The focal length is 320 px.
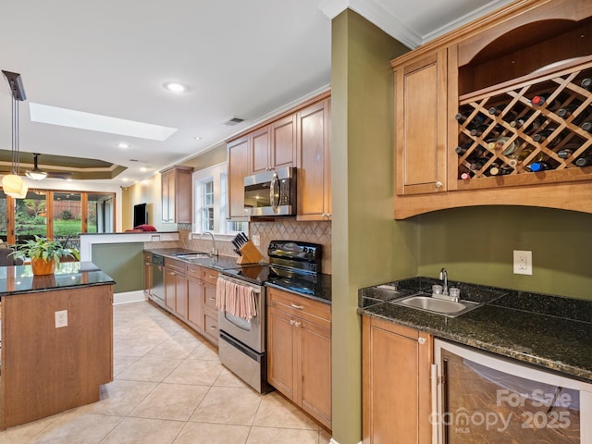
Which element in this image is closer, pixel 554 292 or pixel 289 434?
pixel 554 292

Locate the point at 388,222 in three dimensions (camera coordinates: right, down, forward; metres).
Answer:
(0.59, 0.00, 2.02)

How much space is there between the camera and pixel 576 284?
159cm

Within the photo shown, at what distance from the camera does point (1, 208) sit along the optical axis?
783cm

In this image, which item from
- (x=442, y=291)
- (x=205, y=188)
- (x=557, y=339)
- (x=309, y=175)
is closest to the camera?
(x=557, y=339)

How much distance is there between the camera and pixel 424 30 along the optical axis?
2070 millimetres

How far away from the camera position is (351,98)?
1.78 m

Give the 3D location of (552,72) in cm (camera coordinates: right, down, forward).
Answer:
(113, -66, 140)

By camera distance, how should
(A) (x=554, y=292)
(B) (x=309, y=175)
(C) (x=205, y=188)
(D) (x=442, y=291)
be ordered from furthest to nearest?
(C) (x=205, y=188), (B) (x=309, y=175), (D) (x=442, y=291), (A) (x=554, y=292)

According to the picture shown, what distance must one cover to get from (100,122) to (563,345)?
4.97 meters

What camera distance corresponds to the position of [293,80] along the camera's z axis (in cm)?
276

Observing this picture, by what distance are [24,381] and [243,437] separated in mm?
1566

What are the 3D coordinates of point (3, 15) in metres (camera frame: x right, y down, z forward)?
(-1.74, -1.23, 1.89)

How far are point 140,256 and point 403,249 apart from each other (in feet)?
16.1

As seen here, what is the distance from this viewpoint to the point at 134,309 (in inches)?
199

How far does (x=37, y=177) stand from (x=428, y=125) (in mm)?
6307

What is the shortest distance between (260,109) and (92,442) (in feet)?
10.2

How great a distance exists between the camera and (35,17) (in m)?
1.91

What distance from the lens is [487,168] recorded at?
1616mm

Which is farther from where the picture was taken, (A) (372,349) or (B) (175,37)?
(B) (175,37)

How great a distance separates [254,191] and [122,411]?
6.82ft

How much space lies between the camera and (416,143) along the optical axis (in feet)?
6.21

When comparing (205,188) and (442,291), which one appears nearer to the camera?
(442,291)
